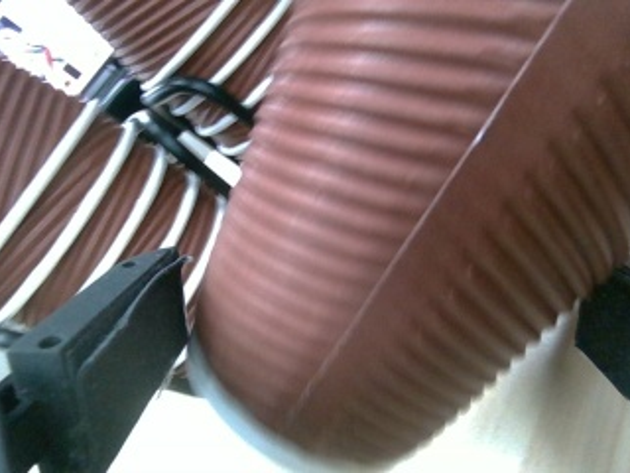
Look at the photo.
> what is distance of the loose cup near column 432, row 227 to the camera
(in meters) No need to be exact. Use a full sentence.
The camera sees the loose cup near column 432, row 227 at a depth of 0.07 metres.
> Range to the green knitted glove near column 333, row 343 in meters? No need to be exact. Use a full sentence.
I can't see the green knitted glove here.
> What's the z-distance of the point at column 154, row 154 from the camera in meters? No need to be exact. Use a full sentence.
The point at column 154, row 154 is at a depth of 0.16 metres.
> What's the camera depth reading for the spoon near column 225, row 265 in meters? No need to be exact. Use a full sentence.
I don't see any spoon in this image.
